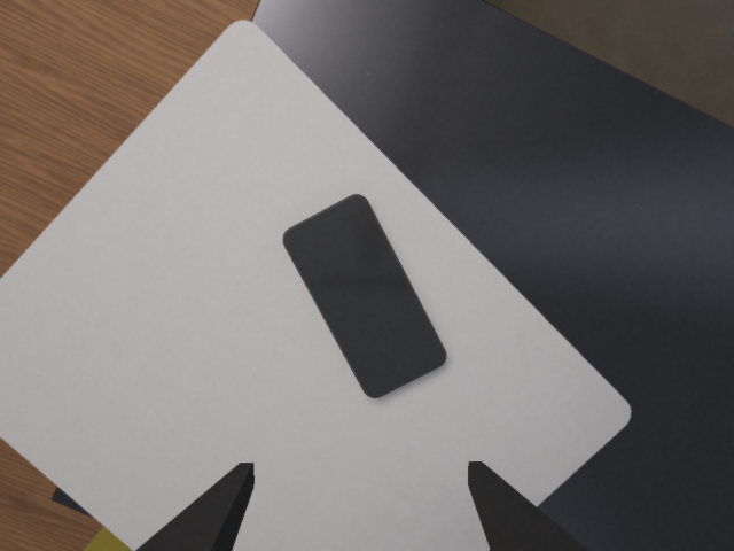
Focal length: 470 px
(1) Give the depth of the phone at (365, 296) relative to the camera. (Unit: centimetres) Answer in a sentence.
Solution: From the lens, the phone at (365, 296) is about 38.5 centimetres away.
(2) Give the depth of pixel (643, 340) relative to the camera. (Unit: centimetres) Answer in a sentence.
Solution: From the lens, pixel (643, 340) is about 40.0 centimetres away.
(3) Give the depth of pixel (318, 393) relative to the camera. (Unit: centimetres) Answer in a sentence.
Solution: From the lens, pixel (318, 393) is about 40.3 centimetres away.
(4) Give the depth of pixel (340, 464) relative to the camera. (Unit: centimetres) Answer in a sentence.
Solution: From the lens, pixel (340, 464) is about 41.1 centimetres away.
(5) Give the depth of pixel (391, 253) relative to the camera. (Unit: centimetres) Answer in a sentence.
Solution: From the lens, pixel (391, 253) is about 38.1 centimetres away.
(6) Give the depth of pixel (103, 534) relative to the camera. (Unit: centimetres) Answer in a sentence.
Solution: From the lens, pixel (103, 534) is about 67.6 centimetres away.
